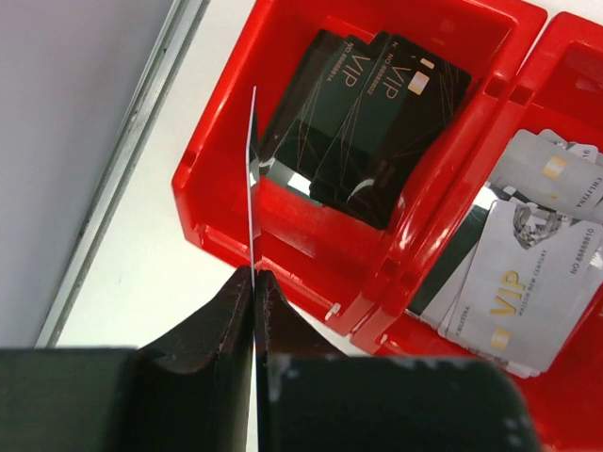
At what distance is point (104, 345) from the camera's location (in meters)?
0.315

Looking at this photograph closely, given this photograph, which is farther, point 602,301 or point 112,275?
point 112,275

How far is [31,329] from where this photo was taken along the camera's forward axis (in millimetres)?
335

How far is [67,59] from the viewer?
26.0 cm

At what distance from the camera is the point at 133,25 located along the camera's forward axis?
29.4 centimetres

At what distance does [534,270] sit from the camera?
0.227m

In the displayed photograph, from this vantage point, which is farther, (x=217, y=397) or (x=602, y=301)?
(x=602, y=301)

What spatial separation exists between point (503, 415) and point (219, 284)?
27.2cm

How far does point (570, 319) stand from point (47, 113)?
1.135 ft

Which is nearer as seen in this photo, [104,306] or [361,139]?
[361,139]

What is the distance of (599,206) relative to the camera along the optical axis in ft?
0.746

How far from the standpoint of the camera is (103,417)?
29mm

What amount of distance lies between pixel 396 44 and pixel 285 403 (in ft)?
0.794

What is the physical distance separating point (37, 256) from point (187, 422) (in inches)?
13.66

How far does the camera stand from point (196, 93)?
290 millimetres

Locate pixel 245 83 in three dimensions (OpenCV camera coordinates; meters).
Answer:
(-0.029, -0.072, 0.205)

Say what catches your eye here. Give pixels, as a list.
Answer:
- held card (252, 188)

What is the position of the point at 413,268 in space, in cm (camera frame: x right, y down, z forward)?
(4.8, 1.9, 18.2)
